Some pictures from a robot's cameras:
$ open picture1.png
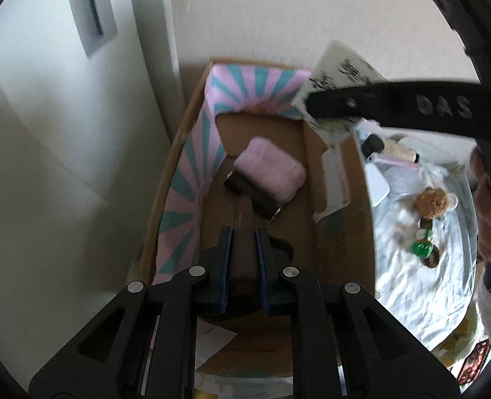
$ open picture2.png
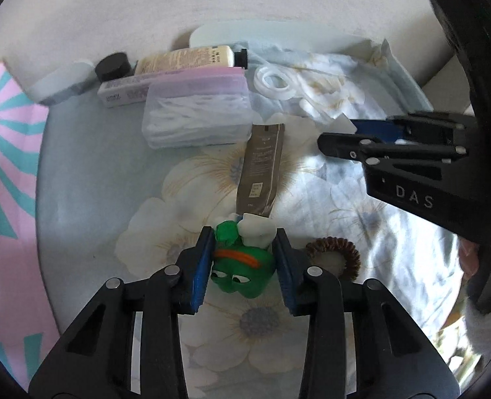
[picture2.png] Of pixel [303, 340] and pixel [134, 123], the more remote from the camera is pixel [134, 123].
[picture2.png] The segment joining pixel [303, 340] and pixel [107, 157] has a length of 256 mm.
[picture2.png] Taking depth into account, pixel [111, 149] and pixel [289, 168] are 180 mm apart.
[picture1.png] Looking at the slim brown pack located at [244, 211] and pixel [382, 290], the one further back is pixel [382, 290].
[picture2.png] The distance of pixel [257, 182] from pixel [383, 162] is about 89 mm.
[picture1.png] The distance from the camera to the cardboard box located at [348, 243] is 177 mm.
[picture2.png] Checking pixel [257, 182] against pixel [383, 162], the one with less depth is pixel [383, 162].
